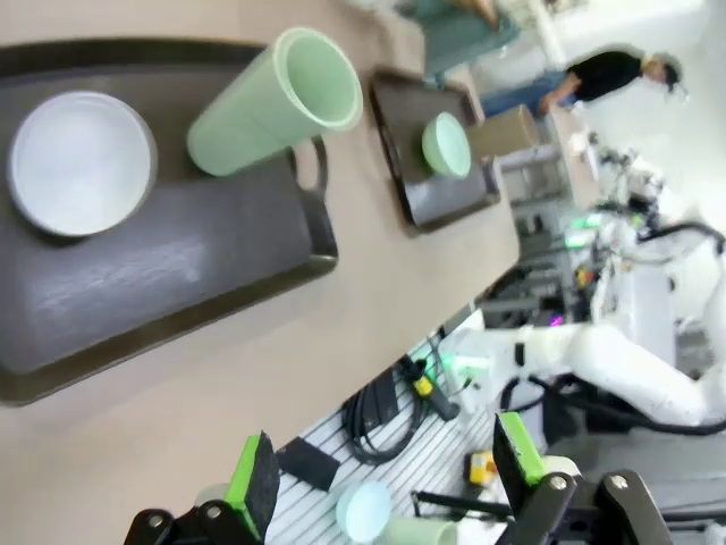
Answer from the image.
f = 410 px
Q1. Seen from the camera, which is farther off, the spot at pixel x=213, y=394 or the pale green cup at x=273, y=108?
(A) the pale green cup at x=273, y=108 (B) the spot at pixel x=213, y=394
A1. (B)

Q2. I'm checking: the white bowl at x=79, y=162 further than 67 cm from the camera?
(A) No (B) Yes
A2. (A)

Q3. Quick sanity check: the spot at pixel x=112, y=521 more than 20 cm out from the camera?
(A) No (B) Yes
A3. (B)

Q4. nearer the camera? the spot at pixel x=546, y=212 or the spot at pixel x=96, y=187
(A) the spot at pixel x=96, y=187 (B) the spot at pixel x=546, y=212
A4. (A)

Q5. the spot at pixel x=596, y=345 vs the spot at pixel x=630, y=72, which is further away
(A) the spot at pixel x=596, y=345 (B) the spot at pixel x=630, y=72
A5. (B)

